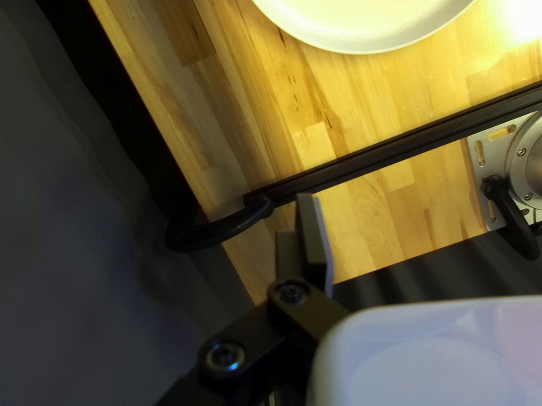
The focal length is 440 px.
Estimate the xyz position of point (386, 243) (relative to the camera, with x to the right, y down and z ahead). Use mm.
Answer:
(133, 47, 505)

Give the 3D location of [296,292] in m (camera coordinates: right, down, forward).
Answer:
(0.006, 0.021, 0.103)

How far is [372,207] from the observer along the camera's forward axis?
482 millimetres

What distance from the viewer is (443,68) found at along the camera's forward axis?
0.420 metres

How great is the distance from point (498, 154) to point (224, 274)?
0.328m

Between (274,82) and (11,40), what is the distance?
0.819ft

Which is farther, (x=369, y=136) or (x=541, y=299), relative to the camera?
(x=369, y=136)

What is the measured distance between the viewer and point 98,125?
0.452m

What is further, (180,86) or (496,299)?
(180,86)

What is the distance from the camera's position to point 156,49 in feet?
1.308

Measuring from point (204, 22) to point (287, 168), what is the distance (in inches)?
6.32

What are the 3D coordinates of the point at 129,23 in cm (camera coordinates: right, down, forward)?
(-12.5, -15.9, 38.7)

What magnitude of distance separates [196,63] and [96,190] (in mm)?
173

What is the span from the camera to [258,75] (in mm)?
413

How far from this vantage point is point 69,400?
33.1 centimetres

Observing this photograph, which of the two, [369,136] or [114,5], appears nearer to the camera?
[114,5]

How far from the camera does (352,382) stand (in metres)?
0.067

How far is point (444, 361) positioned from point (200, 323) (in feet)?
1.583

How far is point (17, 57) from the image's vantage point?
411 millimetres

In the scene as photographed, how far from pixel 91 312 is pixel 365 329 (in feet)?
1.187

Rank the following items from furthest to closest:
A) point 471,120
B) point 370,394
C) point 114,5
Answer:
point 471,120, point 114,5, point 370,394

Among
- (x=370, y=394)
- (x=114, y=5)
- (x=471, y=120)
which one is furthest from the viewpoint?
(x=471, y=120)

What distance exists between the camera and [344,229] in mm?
493
